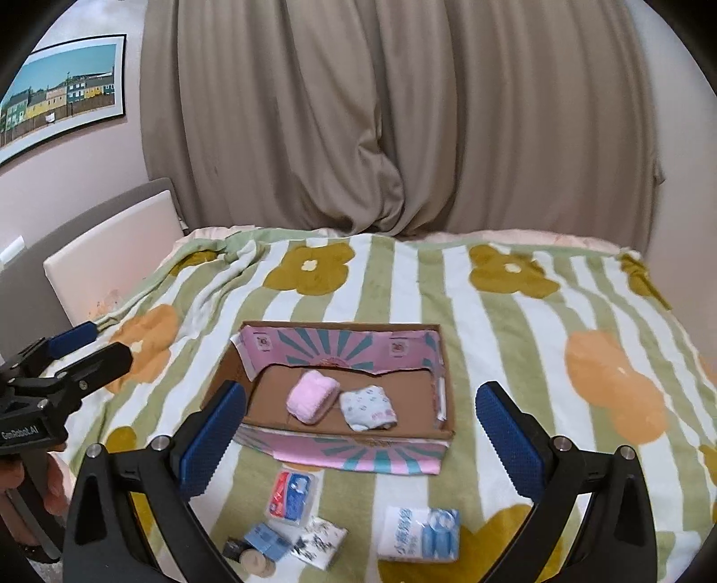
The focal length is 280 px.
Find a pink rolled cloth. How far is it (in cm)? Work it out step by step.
Location: (312, 397)
Opposite edges: (296, 384), (328, 408)
Apparent size = sqrt((328 - 296)^2 + (408 - 384)^2) = 40 px
True size ≈ 5.8 cm
Distance from the camera = focal length * true size / apparent size = 280 * 5.8 / 40 = 40.6 cm
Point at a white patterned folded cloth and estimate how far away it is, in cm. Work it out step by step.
Location: (368, 407)
Opposite edges: (343, 415), (391, 404)
Apparent size = sqrt((391 - 343)^2 + (415 - 404)^2) = 49 px
True size ≈ 6.7 cm
Distance from the camera = focal length * true size / apparent size = 280 * 6.7 / 49 = 38.3 cm
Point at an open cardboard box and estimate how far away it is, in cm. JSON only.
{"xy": [336, 350], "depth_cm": 43.0}
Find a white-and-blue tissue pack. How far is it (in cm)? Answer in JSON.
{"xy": [419, 534], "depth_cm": 21.5}
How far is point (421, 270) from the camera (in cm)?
71.9
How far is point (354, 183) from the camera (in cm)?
84.7
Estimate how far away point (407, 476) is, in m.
0.308
